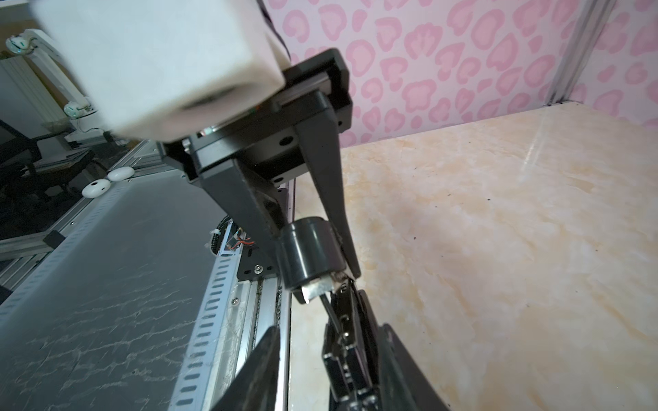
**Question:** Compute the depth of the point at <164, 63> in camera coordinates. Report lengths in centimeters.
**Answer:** 4.1

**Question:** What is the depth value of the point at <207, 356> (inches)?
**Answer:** 11.0

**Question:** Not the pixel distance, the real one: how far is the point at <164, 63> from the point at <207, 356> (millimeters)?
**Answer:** 330

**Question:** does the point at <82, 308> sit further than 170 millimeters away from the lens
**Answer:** yep

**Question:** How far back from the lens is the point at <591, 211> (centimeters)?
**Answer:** 33.7

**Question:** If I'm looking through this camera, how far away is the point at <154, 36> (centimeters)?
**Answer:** 3.9

